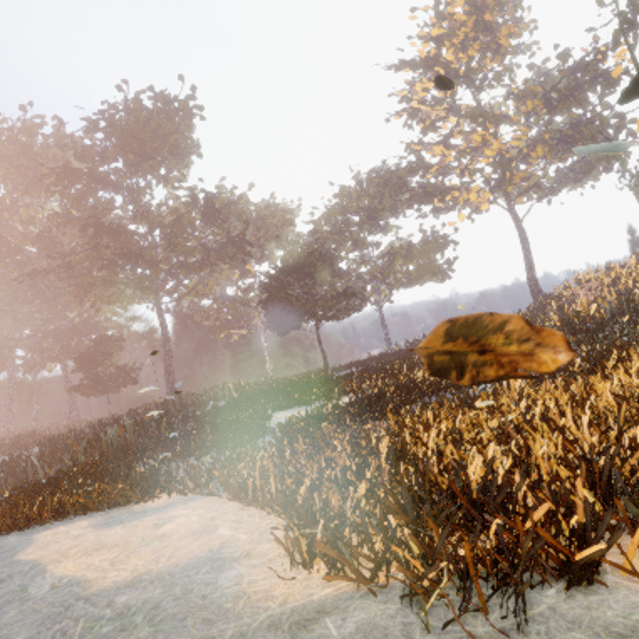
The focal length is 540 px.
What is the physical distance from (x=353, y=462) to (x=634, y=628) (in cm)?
364

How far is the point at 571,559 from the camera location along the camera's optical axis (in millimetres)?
3087

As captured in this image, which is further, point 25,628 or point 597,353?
point 597,353

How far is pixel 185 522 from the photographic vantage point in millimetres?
6545

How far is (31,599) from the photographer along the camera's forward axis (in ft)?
16.2

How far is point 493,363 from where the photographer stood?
1.40 metres

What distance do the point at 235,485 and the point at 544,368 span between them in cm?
598

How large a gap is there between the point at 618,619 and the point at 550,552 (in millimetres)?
537

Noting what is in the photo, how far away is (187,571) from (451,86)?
242 inches

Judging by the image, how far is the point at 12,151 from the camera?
53281 millimetres

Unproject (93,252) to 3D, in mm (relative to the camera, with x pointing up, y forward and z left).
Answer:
(5284, 39694, 17456)

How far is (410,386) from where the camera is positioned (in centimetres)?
1344

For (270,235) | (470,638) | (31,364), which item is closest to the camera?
(470,638)

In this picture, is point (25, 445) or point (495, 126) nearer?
point (25, 445)

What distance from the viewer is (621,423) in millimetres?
5694

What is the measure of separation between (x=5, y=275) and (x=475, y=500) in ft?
201

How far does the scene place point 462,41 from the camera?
161ft

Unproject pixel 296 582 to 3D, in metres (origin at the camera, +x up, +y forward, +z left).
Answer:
(-1.86, 3.99, 0.19)

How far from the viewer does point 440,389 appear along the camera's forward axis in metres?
13.1

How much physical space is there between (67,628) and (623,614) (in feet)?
12.2

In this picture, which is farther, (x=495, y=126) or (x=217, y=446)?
(x=495, y=126)

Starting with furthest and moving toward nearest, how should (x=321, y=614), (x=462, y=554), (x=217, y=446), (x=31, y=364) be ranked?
(x=31, y=364)
(x=217, y=446)
(x=462, y=554)
(x=321, y=614)

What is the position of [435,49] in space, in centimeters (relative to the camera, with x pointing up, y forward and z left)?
(2596, 5033, -1089)
